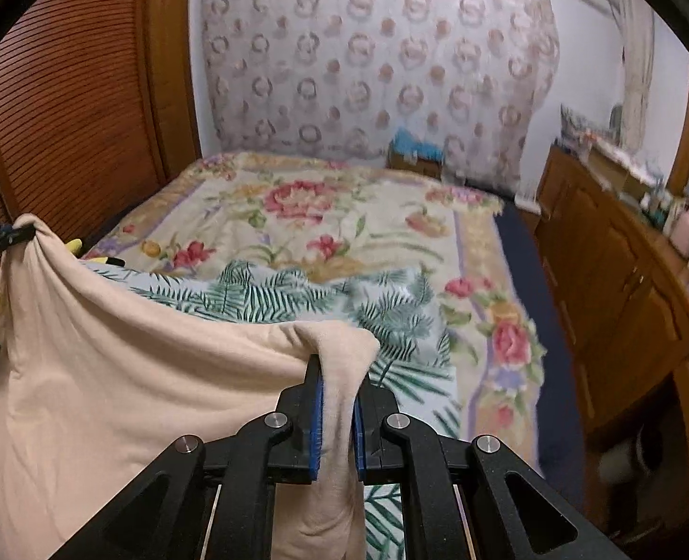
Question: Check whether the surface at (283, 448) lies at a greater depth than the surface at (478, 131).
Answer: no

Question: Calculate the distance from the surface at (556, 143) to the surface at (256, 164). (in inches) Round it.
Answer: approximately 72 inches

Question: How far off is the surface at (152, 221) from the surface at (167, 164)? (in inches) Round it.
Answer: approximately 17 inches

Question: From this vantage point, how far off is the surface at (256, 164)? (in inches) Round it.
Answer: approximately 49 inches

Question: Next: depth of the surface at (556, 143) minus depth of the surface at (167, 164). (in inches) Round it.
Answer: approximately 12 inches

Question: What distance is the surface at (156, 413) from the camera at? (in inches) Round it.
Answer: approximately 5 inches

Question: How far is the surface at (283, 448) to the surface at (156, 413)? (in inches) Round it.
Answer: approximately 5 inches

